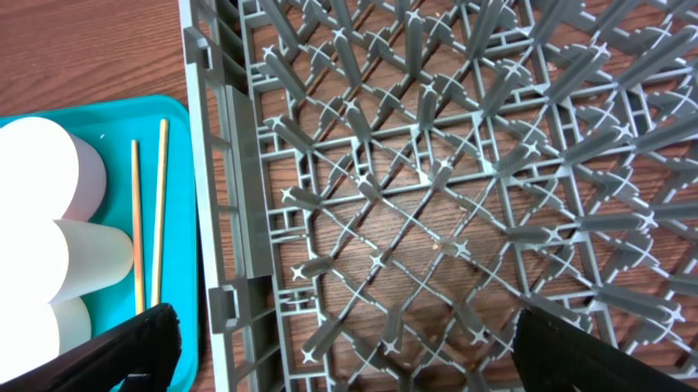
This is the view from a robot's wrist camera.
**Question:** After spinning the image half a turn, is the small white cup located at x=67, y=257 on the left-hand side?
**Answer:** No.

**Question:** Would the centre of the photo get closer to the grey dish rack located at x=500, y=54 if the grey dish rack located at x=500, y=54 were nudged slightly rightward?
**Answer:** No.

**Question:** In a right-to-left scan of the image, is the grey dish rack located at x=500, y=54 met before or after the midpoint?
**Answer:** Before.

